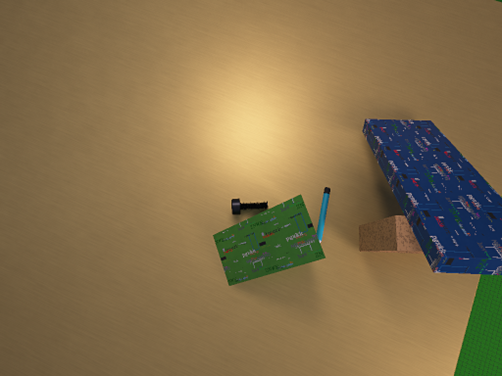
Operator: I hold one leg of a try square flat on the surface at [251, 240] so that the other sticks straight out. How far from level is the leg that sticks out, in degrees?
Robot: 48
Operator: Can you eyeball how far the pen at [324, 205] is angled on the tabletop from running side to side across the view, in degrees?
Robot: 78
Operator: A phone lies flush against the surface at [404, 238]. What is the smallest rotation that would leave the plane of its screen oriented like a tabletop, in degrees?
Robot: 0
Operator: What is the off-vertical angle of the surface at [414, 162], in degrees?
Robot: 49
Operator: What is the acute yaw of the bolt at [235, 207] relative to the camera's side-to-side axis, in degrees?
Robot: 2
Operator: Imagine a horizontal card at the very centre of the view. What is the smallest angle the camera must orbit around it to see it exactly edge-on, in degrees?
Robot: 78
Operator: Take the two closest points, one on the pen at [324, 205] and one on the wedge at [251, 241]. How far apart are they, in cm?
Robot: 0.9
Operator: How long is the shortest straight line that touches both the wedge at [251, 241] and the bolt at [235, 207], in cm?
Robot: 0.7
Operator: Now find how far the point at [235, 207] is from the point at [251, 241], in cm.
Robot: 5.5
